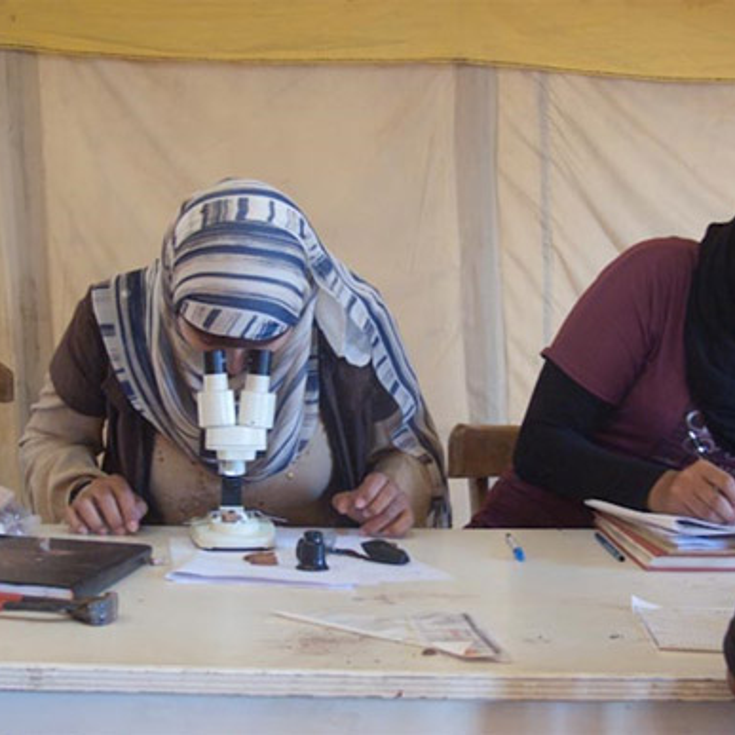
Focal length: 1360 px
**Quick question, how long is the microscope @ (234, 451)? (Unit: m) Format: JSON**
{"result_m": 0.27}

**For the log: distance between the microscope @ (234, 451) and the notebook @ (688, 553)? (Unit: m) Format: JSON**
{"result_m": 0.63}

